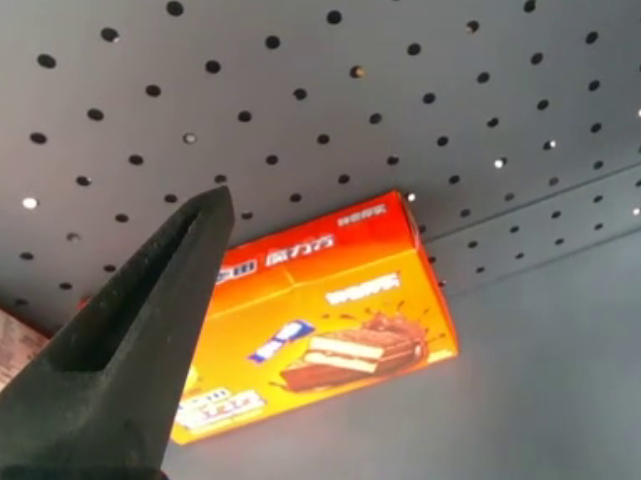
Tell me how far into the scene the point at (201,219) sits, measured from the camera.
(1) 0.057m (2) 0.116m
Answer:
(2) 0.116m
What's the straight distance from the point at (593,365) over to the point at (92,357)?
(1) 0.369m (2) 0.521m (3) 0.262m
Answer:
(3) 0.262m
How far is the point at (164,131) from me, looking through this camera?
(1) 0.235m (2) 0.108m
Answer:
(1) 0.235m
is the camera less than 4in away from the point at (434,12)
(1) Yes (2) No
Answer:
(2) No
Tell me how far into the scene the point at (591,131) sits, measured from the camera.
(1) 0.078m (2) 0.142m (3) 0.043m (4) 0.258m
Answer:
(4) 0.258m
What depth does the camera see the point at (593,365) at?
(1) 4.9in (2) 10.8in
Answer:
(2) 10.8in
